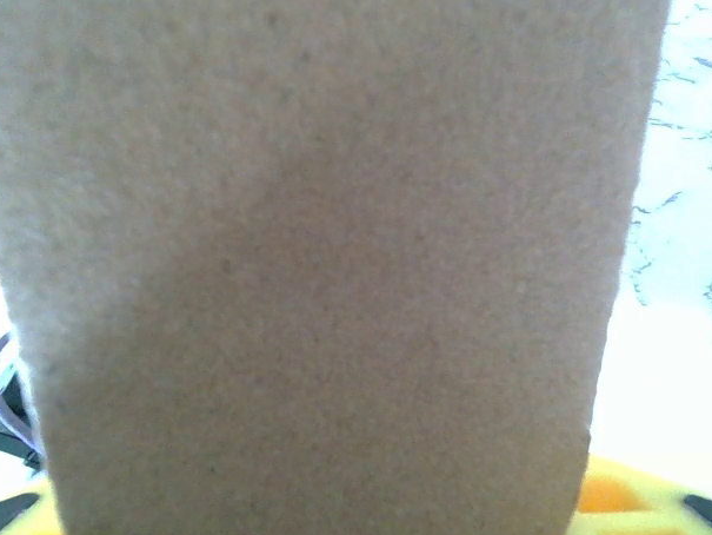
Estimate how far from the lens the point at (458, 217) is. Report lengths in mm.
47 mm

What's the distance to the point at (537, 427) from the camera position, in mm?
55 mm

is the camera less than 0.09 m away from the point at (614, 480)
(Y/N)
Y

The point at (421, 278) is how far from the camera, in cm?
4.8 cm

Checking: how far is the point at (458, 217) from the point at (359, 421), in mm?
25 mm

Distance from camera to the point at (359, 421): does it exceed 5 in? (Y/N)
N

